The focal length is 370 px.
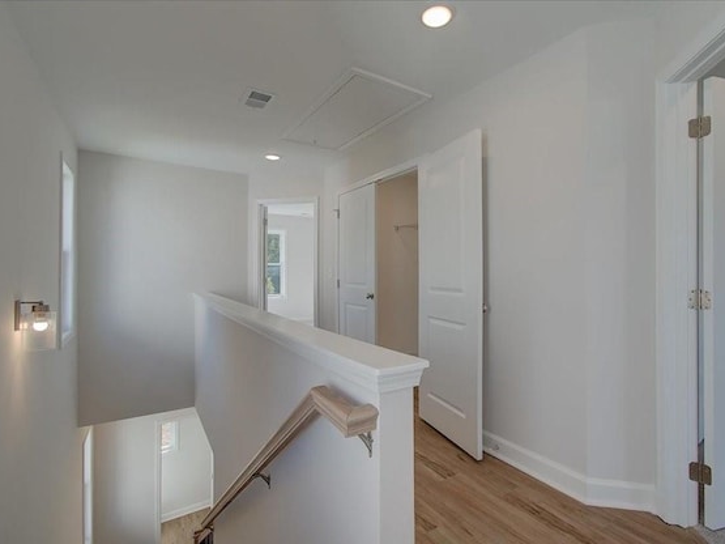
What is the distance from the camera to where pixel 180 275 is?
14.2 feet

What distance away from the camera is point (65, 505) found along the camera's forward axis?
297 cm

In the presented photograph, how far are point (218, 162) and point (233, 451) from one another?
3.03m

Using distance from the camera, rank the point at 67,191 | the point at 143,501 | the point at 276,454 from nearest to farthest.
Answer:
the point at 276,454 → the point at 67,191 → the point at 143,501

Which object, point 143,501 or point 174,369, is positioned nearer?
point 174,369

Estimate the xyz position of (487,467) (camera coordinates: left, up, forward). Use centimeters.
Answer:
(-73, -113, 210)

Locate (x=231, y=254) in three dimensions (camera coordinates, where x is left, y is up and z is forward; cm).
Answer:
(158, 22, 462)

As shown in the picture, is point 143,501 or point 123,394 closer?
point 123,394

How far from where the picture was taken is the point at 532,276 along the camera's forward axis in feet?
6.70

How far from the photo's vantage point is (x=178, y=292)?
4.33 metres

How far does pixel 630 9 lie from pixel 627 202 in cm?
89

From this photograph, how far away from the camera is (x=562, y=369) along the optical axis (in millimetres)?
1880

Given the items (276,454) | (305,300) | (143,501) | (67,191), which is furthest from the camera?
(305,300)

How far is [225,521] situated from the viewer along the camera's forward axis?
3058 millimetres

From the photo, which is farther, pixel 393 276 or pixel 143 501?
pixel 143 501

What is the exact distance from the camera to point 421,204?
2.75 metres

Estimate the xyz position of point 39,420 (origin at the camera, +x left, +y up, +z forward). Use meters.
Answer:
(2.03, -0.93, 2.45)

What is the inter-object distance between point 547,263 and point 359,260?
2.06 m

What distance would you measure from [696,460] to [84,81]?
396 cm

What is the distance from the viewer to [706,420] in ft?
5.12

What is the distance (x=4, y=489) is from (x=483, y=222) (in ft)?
9.07

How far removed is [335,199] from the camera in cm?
422

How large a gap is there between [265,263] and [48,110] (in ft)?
8.15
